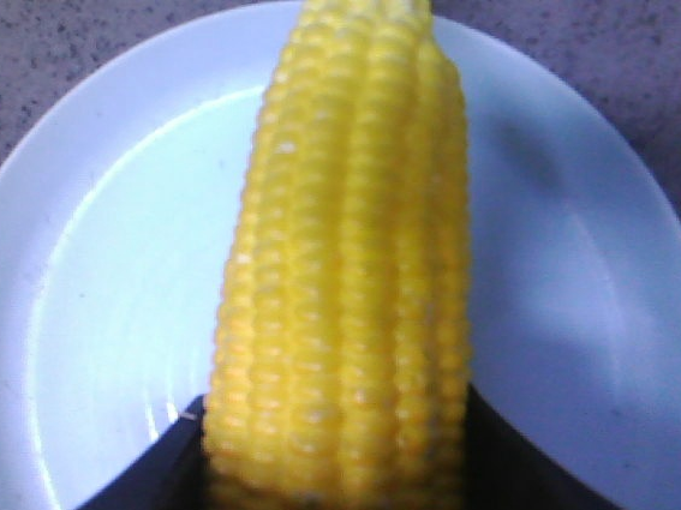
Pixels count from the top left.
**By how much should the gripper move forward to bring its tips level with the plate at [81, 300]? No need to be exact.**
5 cm or so.

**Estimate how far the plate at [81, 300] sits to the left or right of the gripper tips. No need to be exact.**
Estimate: 7 cm left.

